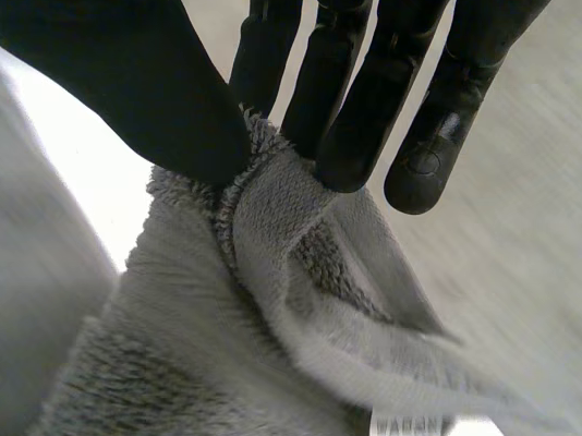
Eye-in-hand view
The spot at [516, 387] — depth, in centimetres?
56.3 centimetres
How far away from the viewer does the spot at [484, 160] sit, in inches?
22.7 inches
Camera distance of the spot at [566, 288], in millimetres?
534 millimetres
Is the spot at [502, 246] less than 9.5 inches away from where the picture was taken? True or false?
false
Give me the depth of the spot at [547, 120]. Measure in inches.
21.2 inches
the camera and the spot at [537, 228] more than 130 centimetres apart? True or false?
false
